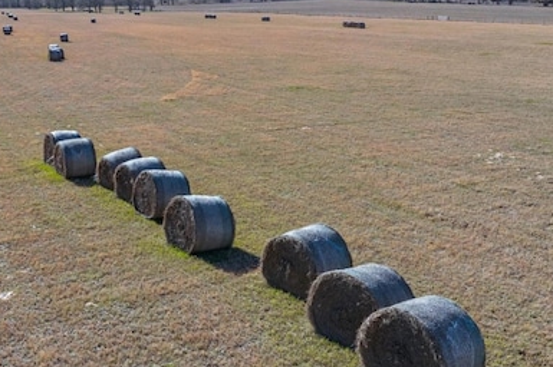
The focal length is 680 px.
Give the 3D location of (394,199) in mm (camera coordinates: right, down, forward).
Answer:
(2386, 325, 14167)

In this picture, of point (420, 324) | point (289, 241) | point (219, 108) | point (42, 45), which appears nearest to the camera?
point (420, 324)

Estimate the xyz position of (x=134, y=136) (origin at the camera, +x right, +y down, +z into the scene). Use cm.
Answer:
(-429, -141, 2009)

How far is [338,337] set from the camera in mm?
8337

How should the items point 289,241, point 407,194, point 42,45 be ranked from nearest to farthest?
1. point 289,241
2. point 407,194
3. point 42,45

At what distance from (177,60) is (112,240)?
107ft

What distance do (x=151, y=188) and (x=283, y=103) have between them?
14.4 metres

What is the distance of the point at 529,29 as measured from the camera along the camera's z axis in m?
75.4

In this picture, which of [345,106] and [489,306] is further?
[345,106]

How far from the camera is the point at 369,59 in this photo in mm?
43435

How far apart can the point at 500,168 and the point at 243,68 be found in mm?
24046

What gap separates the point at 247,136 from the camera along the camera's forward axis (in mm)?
20235

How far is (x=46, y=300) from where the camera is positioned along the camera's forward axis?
30.0ft

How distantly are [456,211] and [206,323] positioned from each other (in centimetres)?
660

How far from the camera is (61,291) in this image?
9.42 meters

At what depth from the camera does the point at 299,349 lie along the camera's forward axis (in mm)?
8186

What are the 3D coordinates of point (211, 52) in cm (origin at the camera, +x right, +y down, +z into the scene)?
(-472, -963, 4890)

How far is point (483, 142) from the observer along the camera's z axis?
1960 centimetres

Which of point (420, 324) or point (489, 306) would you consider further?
point (489, 306)

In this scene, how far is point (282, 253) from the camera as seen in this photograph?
9.60 metres

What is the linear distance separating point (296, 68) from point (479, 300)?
30302 millimetres

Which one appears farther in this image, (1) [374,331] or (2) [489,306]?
(2) [489,306]

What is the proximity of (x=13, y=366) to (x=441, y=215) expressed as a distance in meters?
8.47
